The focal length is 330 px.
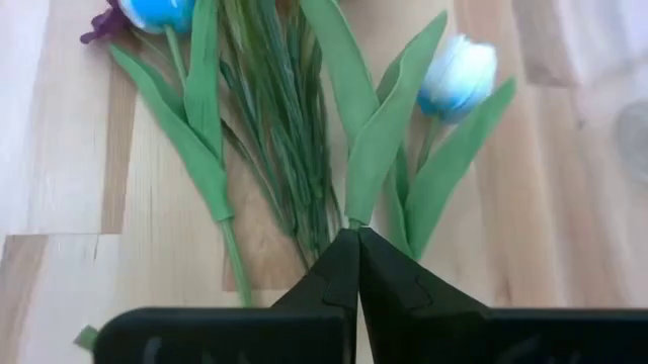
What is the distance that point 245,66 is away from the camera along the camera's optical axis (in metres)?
0.161

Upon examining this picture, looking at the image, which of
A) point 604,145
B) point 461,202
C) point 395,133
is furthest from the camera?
point 604,145

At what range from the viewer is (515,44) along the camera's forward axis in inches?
8.17

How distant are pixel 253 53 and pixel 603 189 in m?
0.217

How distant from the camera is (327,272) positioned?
0.073 metres

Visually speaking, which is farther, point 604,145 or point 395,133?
point 604,145

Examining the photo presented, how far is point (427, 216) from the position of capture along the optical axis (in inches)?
5.89

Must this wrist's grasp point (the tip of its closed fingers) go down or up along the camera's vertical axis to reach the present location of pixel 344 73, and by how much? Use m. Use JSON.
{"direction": "up", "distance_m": 0.065}

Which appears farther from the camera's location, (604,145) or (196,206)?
(604,145)

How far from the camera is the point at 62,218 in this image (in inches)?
5.51

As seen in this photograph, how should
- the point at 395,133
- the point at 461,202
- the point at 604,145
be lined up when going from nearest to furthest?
1. the point at 395,133
2. the point at 461,202
3. the point at 604,145

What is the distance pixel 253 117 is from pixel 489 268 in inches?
5.63

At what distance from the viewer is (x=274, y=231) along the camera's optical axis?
15.5 cm

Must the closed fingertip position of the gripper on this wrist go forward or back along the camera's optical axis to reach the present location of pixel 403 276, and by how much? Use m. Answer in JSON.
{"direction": "back", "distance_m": 0.038}

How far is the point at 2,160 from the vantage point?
5.54 inches

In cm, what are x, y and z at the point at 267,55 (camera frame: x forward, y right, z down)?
(16.1, -2.8, -6.3)

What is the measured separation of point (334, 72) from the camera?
0.459 feet

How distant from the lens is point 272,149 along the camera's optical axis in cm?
15.7

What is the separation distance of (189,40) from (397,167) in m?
0.121

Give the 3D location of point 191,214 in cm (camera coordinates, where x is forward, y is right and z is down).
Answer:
(15.0, -6.1, 1.4)

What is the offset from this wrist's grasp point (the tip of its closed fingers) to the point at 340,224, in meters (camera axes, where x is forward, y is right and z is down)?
(0.050, -0.003, 0.002)

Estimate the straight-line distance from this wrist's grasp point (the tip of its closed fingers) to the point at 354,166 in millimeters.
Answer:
30

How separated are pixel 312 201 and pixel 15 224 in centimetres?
12.5

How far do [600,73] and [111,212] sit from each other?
0.981 ft

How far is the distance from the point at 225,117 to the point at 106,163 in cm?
5.7

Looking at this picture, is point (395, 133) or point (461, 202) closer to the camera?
point (395, 133)

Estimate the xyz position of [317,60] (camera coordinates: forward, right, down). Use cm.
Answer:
(16.4, -0.4, -6.2)
